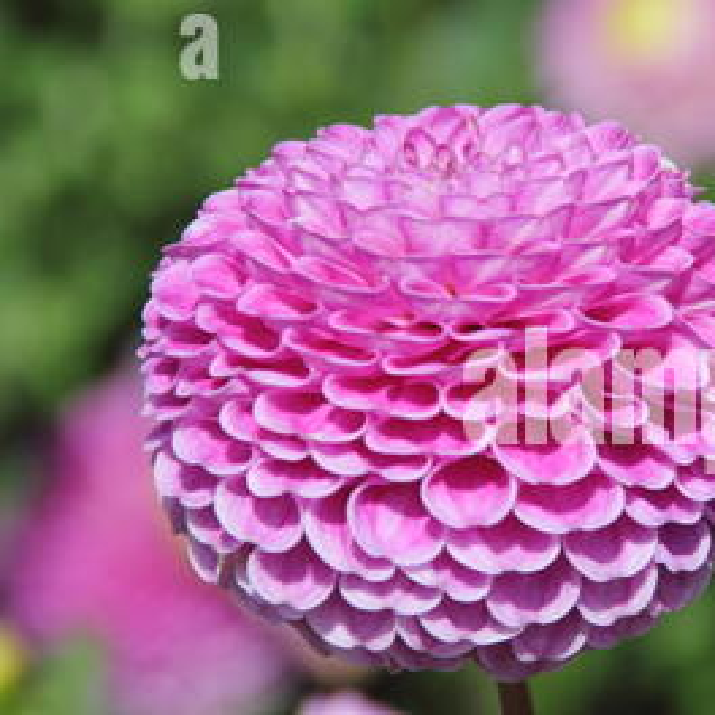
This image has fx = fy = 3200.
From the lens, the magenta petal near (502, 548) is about 33.9 centimetres away.
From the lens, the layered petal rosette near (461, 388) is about 34.0 centimetres away.
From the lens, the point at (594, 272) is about 34.0 centimetres away.
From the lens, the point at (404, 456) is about 34.0 centimetres away.
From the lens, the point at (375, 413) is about 33.8 centimetres away.
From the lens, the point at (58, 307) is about 59.8 centimetres away.
